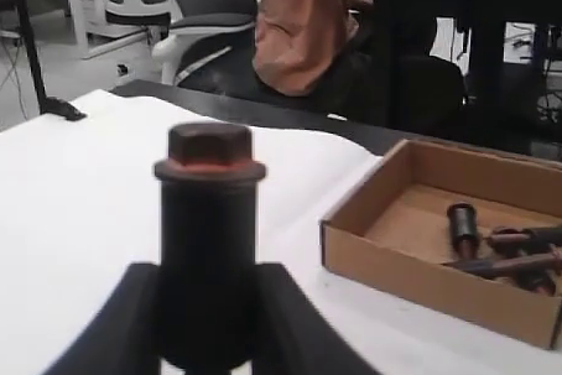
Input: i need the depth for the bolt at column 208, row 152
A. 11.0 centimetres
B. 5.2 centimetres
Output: A. 11.0 centimetres
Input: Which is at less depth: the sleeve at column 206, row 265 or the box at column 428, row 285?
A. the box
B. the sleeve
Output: B. the sleeve
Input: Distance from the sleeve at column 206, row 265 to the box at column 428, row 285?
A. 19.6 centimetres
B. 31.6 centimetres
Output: B. 31.6 centimetres
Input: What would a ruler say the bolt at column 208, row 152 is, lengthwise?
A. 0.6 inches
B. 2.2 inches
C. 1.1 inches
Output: A. 0.6 inches
